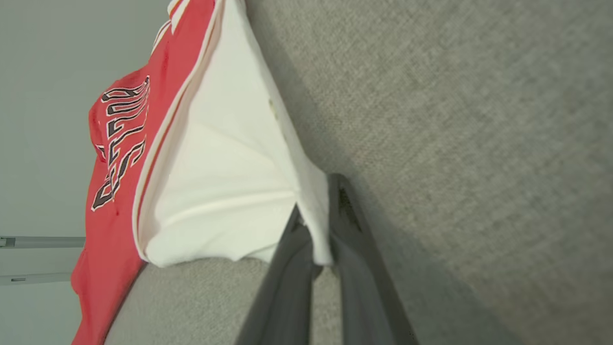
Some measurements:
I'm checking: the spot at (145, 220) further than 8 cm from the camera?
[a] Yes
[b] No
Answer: [a] Yes
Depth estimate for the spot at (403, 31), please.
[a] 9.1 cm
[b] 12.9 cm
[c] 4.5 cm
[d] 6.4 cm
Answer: [a] 9.1 cm
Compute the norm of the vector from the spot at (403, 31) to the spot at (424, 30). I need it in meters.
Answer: 0.007 m
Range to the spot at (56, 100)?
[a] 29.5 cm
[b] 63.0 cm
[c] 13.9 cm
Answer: [b] 63.0 cm
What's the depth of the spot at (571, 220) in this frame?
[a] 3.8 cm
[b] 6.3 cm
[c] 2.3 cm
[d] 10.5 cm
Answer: [b] 6.3 cm
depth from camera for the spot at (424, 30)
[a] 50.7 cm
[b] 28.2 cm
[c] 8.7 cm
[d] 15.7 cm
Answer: [c] 8.7 cm
